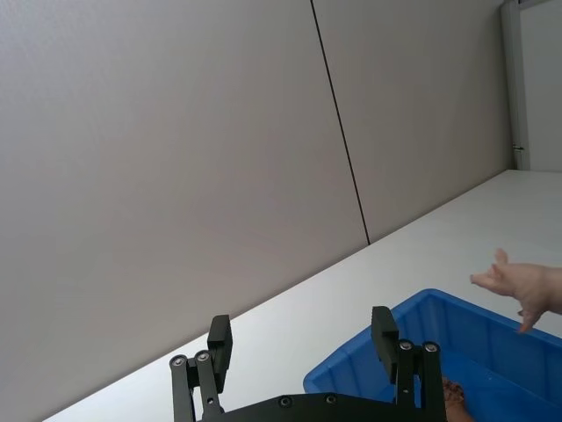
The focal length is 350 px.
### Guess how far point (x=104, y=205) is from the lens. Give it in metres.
about 0.452 m

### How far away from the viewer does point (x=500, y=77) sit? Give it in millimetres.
about 740 mm

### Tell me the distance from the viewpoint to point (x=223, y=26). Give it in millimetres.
about 486 mm

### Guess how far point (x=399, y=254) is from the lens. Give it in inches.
about 23.4 in

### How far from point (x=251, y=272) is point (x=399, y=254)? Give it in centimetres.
about 25.4 cm

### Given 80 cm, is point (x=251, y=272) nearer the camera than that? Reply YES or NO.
YES

